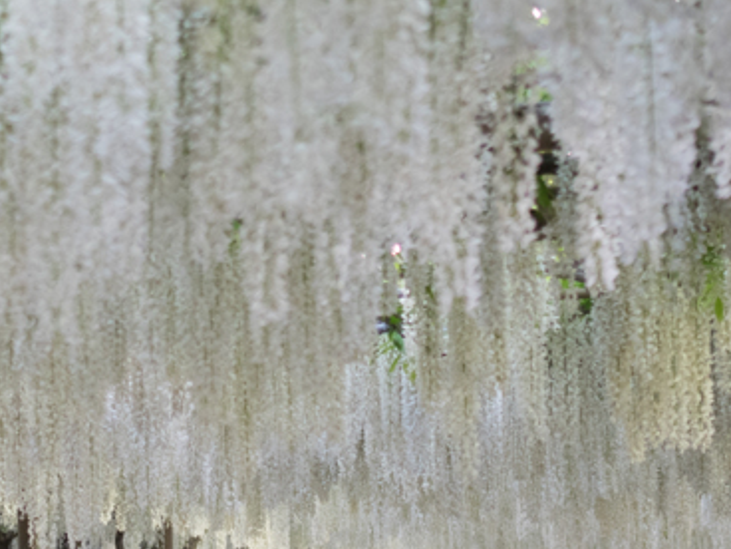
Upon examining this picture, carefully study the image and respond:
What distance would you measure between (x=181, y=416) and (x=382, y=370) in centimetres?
231

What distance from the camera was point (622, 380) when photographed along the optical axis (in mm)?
8495

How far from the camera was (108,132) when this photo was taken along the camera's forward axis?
345 cm

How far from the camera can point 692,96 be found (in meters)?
2.83

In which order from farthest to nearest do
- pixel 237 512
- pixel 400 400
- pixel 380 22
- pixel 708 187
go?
pixel 237 512 > pixel 400 400 > pixel 708 187 > pixel 380 22

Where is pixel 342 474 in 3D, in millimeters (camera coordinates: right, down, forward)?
(-153, 1347, 12362)

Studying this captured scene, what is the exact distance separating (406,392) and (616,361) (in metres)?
2.78

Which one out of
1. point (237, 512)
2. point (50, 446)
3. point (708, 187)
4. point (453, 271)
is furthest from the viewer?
point (237, 512)

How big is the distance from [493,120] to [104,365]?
6.67 ft

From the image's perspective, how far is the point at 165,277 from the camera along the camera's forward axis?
5.71m

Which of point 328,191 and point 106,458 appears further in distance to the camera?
point 106,458

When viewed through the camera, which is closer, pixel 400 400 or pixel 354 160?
pixel 354 160

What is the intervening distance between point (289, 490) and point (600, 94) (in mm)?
9748

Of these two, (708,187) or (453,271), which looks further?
(708,187)

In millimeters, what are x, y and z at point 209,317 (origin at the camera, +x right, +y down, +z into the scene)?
(-520, 142, 6105)

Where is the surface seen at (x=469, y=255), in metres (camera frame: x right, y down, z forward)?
(0.24, -0.04, 4.30)

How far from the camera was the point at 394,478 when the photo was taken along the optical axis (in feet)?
39.6

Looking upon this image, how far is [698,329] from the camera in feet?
26.6

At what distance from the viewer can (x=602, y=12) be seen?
2663 mm

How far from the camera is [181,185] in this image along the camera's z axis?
4269 mm

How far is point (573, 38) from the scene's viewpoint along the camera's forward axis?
2.62 meters

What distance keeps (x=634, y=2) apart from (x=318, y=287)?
3231 mm

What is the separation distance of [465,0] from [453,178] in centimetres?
48
